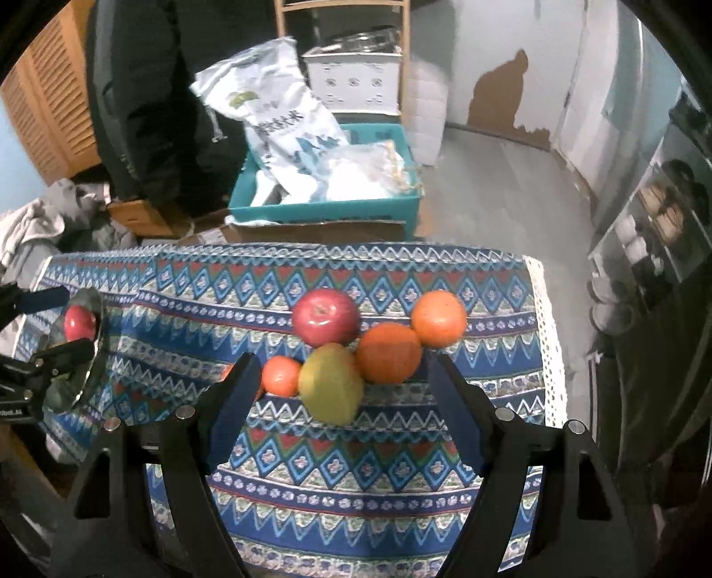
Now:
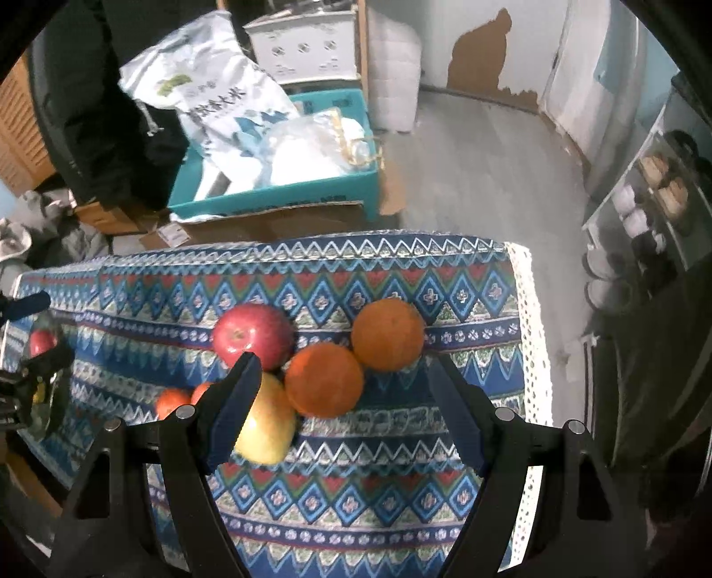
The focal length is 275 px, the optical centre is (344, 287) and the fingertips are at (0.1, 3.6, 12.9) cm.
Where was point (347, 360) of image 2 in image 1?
[409, 338]
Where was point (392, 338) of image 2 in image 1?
[445, 319]
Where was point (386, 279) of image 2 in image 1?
[433, 279]
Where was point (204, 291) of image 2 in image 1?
[275, 280]
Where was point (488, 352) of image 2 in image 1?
[512, 338]
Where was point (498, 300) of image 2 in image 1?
[519, 299]
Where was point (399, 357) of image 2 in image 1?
[449, 337]
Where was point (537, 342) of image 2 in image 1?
[550, 331]
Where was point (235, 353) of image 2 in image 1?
[315, 327]
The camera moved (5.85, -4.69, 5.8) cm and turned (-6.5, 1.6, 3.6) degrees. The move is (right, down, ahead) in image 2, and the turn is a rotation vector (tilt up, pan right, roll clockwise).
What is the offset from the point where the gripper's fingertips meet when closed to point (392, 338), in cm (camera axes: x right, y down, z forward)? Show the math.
Match in image 1: (445, 319)
Lens distortion: small
Without the rotation = (445, 319) rotated by (6.5, -1.6, -3.6) degrees = (437, 281)
Shift in y = 281 − 338 = -57 px
Pixels from centre = 281 − 287 = -6 px
Depth = (focal length × move down − pixels from centre × move ahead) ÷ shift = (275 × (-4.69) − (-6) × 5.8) ÷ (-57) = (-1289.75 − (-34.8)) ÷ (-57) = -1254.95 ÷ (-57) = 22.0 cm
Right of the camera = (x − centre x) × depth ÷ focal length = (392 − 344) × 22.0 ÷ 275 = 3.8 cm
Down from the camera = (y − centre y) × depth ÷ focal length = (338 − 287) × 22.0 ÷ 275 = 4.1 cm
From the fingertips = (right, down, depth) − fingertips = (3.8, 4.1, 22.0) − (0.1, 3.6, 12.9) = (3.7, 0.5, 9.1) cm
Between the fingers? no
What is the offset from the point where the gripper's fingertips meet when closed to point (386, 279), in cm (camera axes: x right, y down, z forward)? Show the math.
Match in image 1: (433, 279)
Lens distortion: too large to triangulate
Depth ≈ 27.3 cm
Right of the camera = (x − centre x) × depth ÷ focal length = (386 − 344) × 27.3 ÷ 275 = 4.2 cm
Down from the camera = (y − centre y) × depth ÷ focal length = (279 − 287) × 27.3 ÷ 275 = -0.8 cm
From the fingertips = (right, down, depth) − fingertips = (4.2, -0.8, 27.3) − (0.1, 3.6, 12.9) = (4.1, -4.4, 14.4) cm
Between the fingers? no
